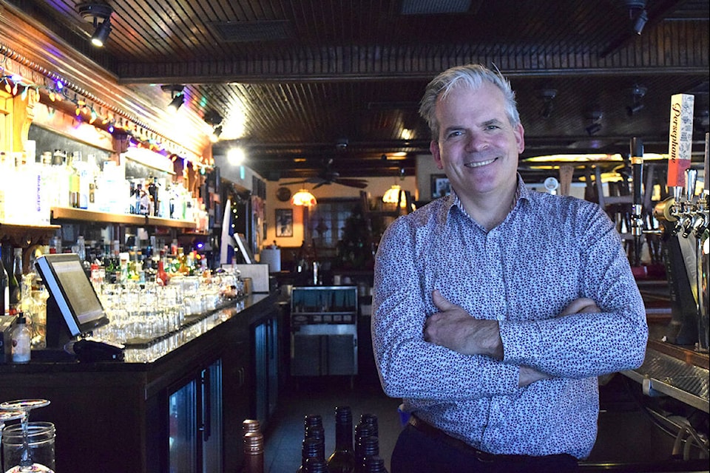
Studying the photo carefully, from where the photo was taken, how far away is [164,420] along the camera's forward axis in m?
2.86

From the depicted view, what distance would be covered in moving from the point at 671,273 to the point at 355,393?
5071 mm

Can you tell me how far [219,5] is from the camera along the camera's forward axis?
4.14 metres

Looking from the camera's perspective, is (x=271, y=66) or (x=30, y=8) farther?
(x=271, y=66)

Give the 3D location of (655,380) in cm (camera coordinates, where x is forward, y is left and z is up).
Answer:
(278, -120, -58)

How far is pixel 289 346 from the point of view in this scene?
842 cm

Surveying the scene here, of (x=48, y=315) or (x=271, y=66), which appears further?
(x=271, y=66)

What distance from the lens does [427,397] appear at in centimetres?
164

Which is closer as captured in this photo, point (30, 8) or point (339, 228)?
point (30, 8)

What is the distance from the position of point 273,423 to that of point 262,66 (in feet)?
10.6

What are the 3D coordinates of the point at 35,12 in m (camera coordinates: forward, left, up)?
(3.97, 1.83, 1.28)

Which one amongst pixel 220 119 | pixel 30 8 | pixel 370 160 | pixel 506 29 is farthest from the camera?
pixel 370 160

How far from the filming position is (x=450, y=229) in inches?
72.9

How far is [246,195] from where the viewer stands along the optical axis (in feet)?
43.3

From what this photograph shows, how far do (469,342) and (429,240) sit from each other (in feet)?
1.08

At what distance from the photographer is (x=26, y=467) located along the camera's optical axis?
58.2 inches

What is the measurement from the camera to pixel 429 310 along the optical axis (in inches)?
70.4

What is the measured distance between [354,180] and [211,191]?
4.57 metres

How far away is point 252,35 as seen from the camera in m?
4.72

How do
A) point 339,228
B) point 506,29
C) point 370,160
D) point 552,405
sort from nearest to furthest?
point 552,405 < point 506,29 < point 370,160 < point 339,228

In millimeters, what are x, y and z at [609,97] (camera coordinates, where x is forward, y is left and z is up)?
(7531, -2754, 1503)

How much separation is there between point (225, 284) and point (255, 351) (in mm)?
673

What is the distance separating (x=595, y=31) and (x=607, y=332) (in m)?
3.81
